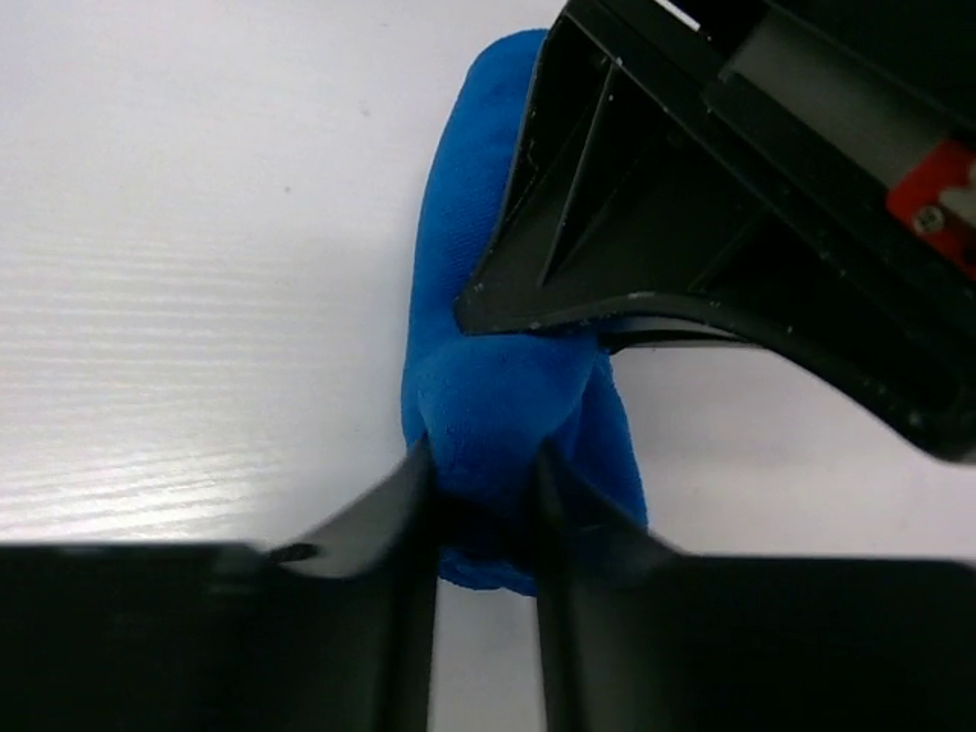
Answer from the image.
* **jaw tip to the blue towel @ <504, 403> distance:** 0.028 metres
